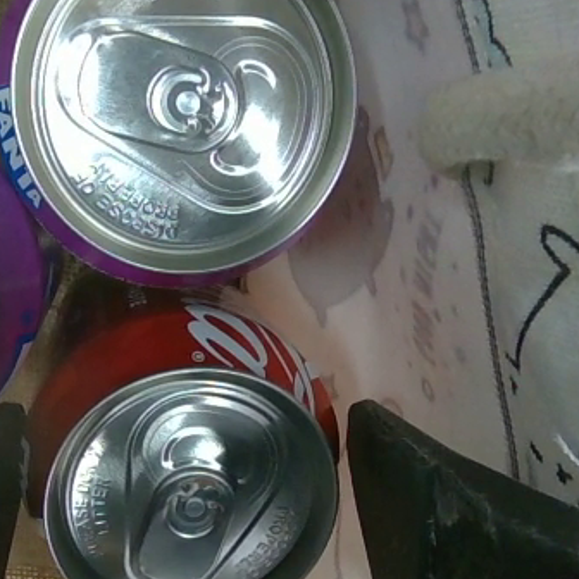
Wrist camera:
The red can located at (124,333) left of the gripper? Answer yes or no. Yes
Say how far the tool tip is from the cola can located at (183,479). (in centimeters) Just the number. 3.5
